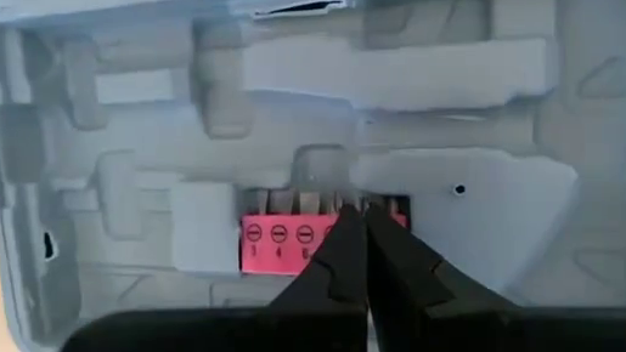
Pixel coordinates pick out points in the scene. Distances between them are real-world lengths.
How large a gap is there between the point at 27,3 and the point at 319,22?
0.333ft

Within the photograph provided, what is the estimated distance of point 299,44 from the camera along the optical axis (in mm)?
125

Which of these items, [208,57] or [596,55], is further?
[208,57]

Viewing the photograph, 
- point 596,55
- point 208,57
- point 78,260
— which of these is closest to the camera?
point 596,55

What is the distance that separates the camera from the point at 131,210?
0.494ft

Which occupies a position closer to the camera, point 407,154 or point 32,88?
point 407,154

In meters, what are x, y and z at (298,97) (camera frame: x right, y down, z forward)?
(-0.005, -0.026, 0.130)

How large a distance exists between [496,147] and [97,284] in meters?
0.155

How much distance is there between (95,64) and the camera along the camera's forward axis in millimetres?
146

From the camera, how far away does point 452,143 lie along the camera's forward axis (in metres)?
0.122

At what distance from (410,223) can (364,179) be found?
0.021 meters

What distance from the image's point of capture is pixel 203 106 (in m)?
0.138

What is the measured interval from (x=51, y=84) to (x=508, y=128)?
6.42 inches

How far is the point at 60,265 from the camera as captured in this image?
0.155 metres

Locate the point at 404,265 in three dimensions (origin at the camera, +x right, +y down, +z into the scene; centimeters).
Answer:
(1.7, 1.6, 7.2)

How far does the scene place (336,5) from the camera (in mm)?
124

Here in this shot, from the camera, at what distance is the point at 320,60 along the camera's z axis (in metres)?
0.124

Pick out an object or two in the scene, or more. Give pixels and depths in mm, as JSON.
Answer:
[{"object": "red bit holder", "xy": [306, 238], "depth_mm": 130}]
